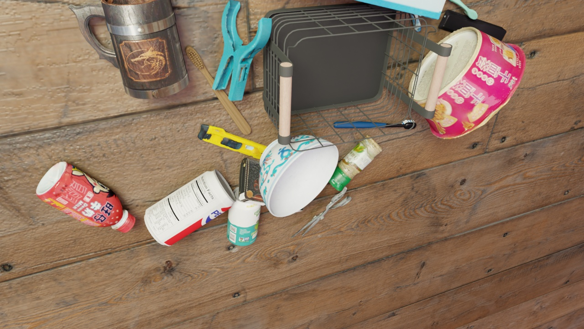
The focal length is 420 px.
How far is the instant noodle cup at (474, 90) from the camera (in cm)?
65.5
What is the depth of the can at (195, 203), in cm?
66.8
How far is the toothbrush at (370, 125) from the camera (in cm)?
74.3
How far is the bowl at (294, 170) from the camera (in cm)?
66.3
